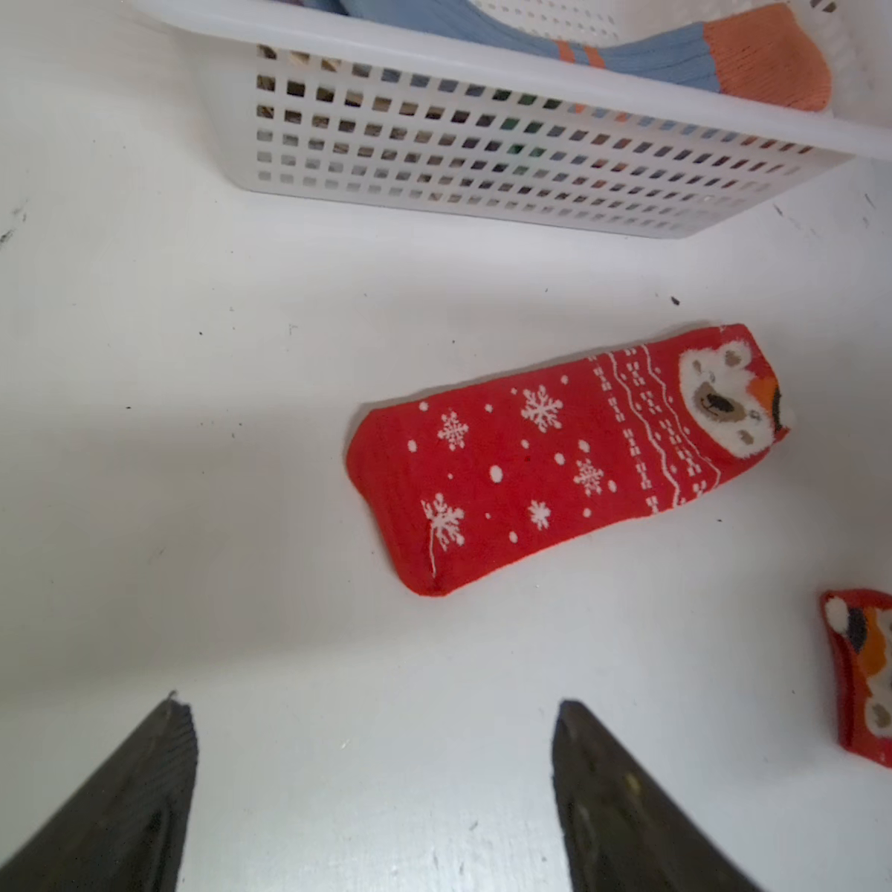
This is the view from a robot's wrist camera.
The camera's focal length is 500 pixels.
Planning a pinch grasp: is the red sock at (491, 469) narrower than the 20 centimetres finger gap? Yes or no?
=> Yes
how far away is the white basket from the camera in this shot
A rough figure will do. Spell it out.
=> Nineteen centimetres
How far away does the red sock at (491, 469) sit from the point where this was shot? A rough figure will do. Spell it out.
=> Twenty-three centimetres
From the red sock at (491, 469), how far is the white basket at (353, 109)? A rough figure will do. Spell it out.
=> Fifteen centimetres
